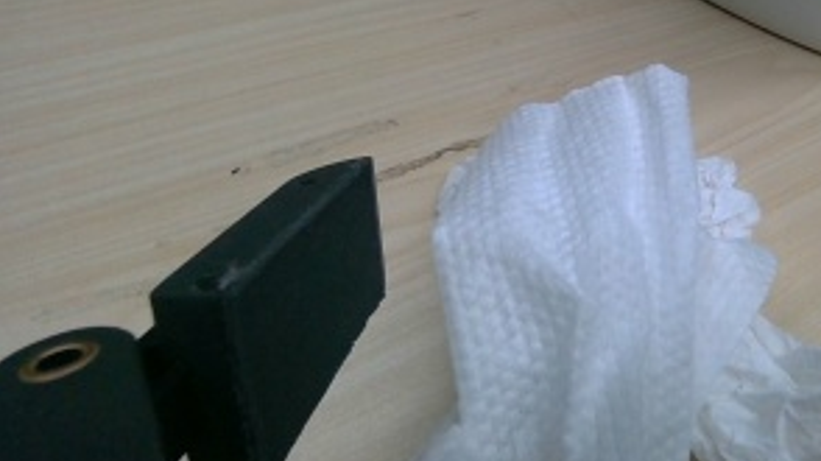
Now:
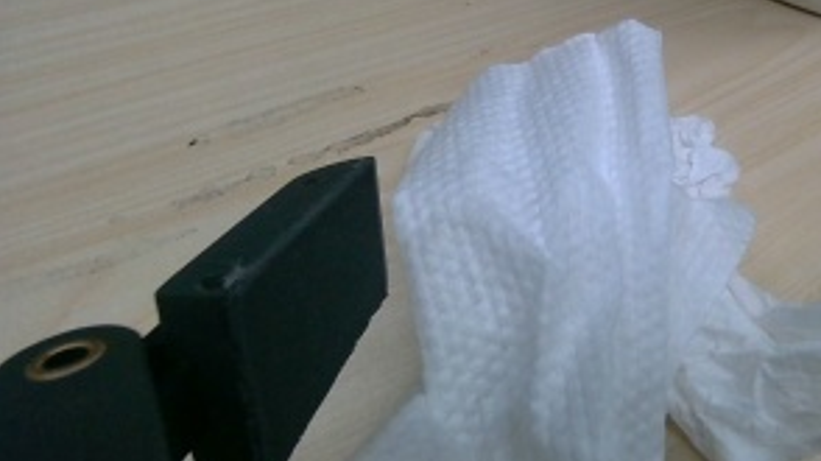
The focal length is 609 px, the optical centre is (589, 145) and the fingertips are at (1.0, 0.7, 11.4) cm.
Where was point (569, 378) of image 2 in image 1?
[600, 413]
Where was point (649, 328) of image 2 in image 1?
[675, 366]
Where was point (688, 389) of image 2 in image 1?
[711, 428]
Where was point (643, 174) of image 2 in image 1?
[671, 215]
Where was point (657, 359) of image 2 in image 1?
[682, 396]
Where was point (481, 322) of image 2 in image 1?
[515, 356]
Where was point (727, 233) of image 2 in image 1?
[750, 274]
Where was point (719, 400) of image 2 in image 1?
[742, 440]
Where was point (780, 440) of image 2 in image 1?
out of view
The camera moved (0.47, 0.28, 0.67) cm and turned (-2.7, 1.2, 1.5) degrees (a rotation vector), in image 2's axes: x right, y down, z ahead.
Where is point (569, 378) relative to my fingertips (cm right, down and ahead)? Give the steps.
Same point in image 1: (600, 413)
Lens distortion: small
Without the rotation = (600, 413) rotated by (2.7, -1.2, -1.5) degrees = (594, 379)
Disparity in x = 594 - 569 = 25 px
Pixels from centre = 594 - 589 = 5 px
Depth = (focal length × move right - pixels from centre × move ahead) / disparity = (609 × 0.47 - 5 × 0.67) / 25 = (286.23 - 3.35) / 25 = 282.88 / 25 = 11.3 cm
Right of the camera = (x - centre x) × depth / focal length = (569 - 589) × 11.3 / 609 = -0.4 cm
Down from the camera = (y - centre y) × depth / focal length = (378 - 145) × 11.3 / 609 = 4.3 cm
From the fingertips = (right, down, depth) - fingertips = (-0.4, 4.3, 11.3) - (1.0, 0.7, 11.4) = (-1.4, 3.6, -0.1) cm
Is that point where the fingertips would close? no
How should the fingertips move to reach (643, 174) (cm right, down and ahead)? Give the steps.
Same point in image 1: (671, 215)
Lens distortion: small
Without the rotation = (671, 215) rotated by (2.7, -1.2, -1.5) degrees = (659, 184)
Disparity in x = 659 - 643 = 16 px
Pixels from centre = 659 - 589 = 70 px
Depth = (focal length × move right - pixels from centre × move ahead) / disparity = (609 × 0.47 - 70 × 0.67) / 16 = (286.23 - 46.9) / 16 = 239.33 / 16 = 15.0 cm
Right of the camera = (x - centre x) × depth / focal length = (643 - 589) × 15.0 / 609 = 1.3 cm
Down from the camera = (y - centre y) × depth / focal length = (174 - 145) × 15.0 / 609 = 0.7 cm
From the fingertips = (right, down, depth) - fingertips = (1.3, 0.7, 15.0) - (1.0, 0.7, 11.4) = (0.3, 0.0, 3.6) cm
Is that point where the fingertips would close? no
